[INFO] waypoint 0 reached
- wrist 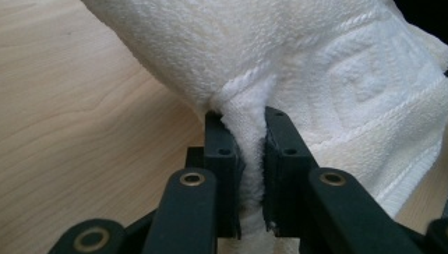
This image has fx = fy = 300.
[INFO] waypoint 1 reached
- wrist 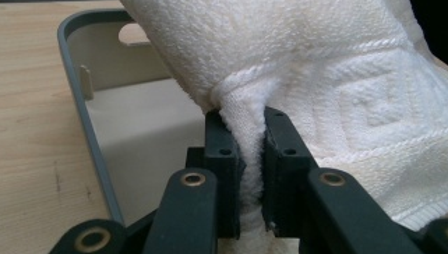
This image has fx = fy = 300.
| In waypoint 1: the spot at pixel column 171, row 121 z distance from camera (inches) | 12 |
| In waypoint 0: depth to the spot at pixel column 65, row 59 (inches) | 10 |
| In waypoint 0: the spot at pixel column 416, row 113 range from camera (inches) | 5 |
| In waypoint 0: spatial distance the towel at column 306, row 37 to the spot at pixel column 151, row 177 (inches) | 6 |
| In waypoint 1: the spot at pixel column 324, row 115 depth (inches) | 4 |
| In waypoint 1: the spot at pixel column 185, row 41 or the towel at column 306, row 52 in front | spot at pixel column 185, row 41 |
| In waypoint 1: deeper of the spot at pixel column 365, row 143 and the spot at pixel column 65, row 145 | spot at pixel column 65, row 145 |
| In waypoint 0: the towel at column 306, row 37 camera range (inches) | 4 |
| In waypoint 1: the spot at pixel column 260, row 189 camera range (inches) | 4 |
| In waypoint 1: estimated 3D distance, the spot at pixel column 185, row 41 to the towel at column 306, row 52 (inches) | 2 |
